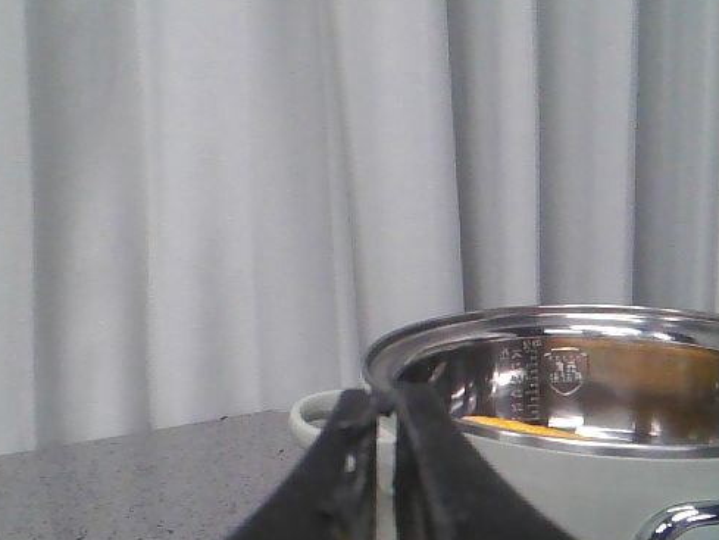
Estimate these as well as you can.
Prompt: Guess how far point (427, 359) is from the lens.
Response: 17.2 inches

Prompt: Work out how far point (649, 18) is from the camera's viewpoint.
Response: 33.2 inches

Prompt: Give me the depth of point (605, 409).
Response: 18.3 inches

